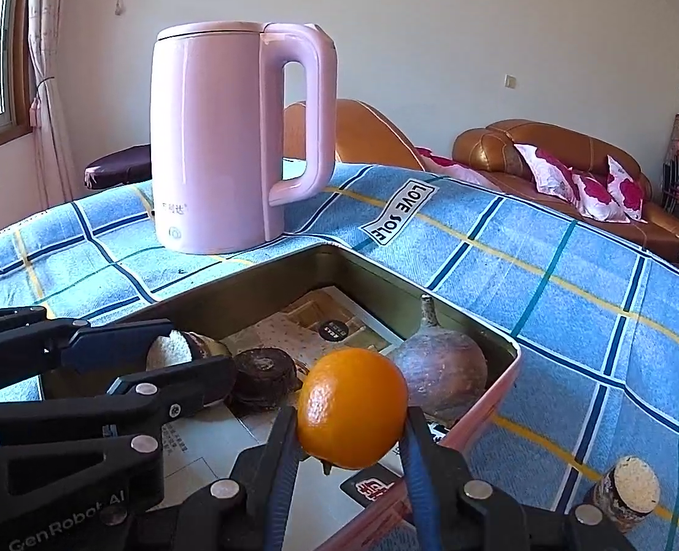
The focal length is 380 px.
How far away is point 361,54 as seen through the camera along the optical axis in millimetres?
1985

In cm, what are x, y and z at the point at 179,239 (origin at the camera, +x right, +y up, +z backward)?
(-15.0, 3.7, -33.3)

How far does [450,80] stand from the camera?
2.17m

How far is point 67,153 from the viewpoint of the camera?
1535mm

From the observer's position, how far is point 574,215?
172.5cm

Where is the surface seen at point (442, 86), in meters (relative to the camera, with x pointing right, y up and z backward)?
(0.655, 1.249, -2.182)

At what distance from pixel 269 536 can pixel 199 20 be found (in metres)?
2.33

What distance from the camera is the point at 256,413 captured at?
0.593 ft

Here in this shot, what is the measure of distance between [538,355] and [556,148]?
262.0cm

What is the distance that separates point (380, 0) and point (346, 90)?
0.65 meters

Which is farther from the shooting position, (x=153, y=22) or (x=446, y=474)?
(x=153, y=22)

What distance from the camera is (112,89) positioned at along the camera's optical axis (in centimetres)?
168.5

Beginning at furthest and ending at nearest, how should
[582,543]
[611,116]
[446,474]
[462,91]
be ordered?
[611,116] → [462,91] → [446,474] → [582,543]

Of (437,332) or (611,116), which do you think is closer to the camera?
(437,332)

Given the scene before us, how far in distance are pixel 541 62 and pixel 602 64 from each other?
29.35 inches

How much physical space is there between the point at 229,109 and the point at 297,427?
27.9 cm

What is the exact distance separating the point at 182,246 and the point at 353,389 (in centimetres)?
28.3

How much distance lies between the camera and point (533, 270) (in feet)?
0.97

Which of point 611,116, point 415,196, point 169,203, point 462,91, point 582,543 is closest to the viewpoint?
point 582,543

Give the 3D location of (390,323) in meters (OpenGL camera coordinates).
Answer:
(0.033, -0.031, -0.243)

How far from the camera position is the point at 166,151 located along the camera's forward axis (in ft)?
1.03

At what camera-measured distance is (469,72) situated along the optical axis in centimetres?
215.6

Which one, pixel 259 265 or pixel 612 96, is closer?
pixel 259 265
